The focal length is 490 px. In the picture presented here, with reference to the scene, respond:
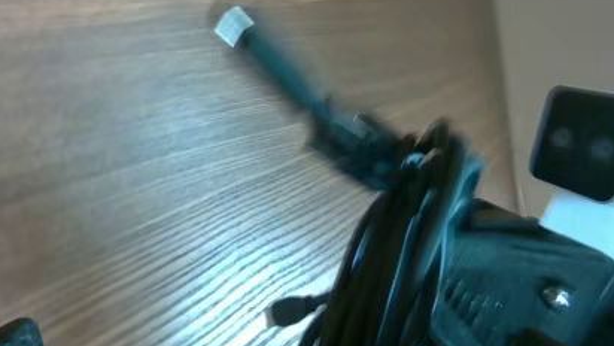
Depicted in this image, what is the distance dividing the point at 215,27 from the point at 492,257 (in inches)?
9.85

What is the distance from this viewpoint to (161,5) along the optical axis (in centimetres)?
29.9

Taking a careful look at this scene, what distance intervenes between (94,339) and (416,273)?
21.6 centimetres

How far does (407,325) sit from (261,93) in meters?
0.27

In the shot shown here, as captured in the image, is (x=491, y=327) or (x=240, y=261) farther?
(x=240, y=261)

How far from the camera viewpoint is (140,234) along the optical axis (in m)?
0.28

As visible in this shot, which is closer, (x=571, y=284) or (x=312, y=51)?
(x=571, y=284)

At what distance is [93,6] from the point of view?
0.27 meters

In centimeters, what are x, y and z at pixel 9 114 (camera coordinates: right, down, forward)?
(-14.7, -2.9, 23.1)

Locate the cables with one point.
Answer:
(383,287)

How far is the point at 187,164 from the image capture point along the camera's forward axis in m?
0.31

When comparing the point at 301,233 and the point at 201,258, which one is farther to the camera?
the point at 301,233

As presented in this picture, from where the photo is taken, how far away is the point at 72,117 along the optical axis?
0.26 m

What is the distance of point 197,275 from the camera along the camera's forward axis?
1.039 ft

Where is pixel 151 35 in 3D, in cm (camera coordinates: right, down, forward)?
(-9.6, -8.5, 29.3)

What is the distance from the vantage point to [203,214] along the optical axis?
1.055ft

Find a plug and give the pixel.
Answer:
(234,26)

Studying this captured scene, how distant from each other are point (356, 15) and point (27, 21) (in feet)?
0.99

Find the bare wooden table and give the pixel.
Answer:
[29,131]

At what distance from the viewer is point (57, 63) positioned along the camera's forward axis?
9.81 inches
